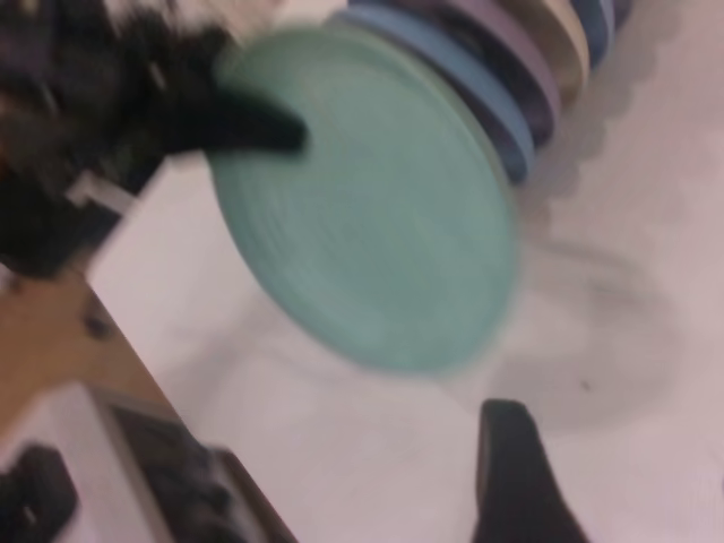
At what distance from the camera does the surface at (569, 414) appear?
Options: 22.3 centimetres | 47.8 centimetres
47.8 centimetres
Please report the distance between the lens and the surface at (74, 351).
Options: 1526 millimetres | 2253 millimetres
2253 millimetres
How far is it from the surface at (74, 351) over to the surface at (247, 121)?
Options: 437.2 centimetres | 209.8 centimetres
209.8 centimetres
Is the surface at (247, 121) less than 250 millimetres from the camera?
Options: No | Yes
No
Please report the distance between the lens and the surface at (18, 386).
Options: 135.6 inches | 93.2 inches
93.2 inches
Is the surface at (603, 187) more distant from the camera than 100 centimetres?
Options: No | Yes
No
